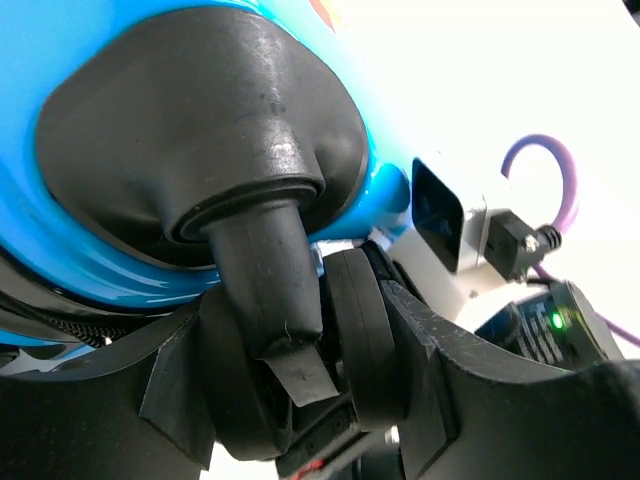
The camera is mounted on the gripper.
Camera distance of point 382,247?
approximately 18.8 centimeters
Identify whichever of point 410,434 and point 544,312 lies farther from the camera.
point 544,312
Depth estimate for point 266,173, please.
approximately 9.8 centimeters
distance from camera to point 179,37?
approximately 9.8 centimeters
Is point 138,174 in excess of 5 centimeters from the lens?
yes
I need to know: is point 501,337 over 26 centimeters from the camera?
no
